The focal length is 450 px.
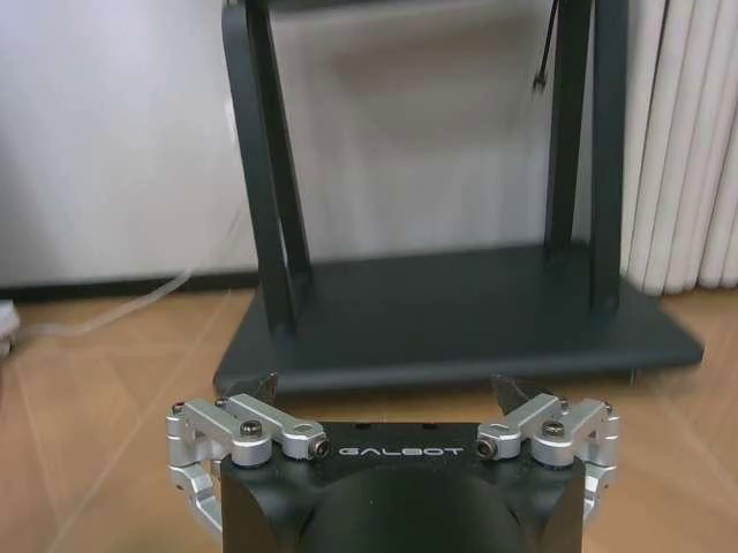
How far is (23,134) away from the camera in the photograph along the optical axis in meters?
0.990

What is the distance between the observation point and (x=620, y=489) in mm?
529

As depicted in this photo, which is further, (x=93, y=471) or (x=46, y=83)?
(x=46, y=83)

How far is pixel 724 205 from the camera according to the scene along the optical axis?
804mm

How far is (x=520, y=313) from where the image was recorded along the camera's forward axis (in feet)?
2.421

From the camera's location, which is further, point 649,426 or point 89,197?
point 89,197

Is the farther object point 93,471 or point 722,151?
point 722,151

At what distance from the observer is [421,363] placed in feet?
2.139

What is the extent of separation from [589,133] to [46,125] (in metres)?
1.126

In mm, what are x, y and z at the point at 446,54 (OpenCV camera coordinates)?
(162, -434, 866)

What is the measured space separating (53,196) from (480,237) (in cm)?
99.5

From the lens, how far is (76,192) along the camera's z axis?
41.07 inches

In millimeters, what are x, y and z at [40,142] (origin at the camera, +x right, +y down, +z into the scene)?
(-714, -305, 995)

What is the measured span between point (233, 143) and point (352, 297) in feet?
1.403

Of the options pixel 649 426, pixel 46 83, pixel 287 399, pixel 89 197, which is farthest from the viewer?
pixel 89 197

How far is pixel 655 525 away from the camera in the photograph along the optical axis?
487 millimetres

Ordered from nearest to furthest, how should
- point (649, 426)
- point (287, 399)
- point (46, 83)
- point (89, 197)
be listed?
point (649, 426) → point (287, 399) → point (46, 83) → point (89, 197)

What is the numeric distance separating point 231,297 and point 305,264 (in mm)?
271

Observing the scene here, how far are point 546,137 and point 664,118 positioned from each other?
0.713 ft

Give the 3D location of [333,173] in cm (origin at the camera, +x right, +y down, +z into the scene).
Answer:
(-6.3, -23.1, 98.2)

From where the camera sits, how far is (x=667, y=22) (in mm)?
697

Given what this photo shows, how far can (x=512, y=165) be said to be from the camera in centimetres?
94.8

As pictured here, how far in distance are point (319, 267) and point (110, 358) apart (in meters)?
0.466
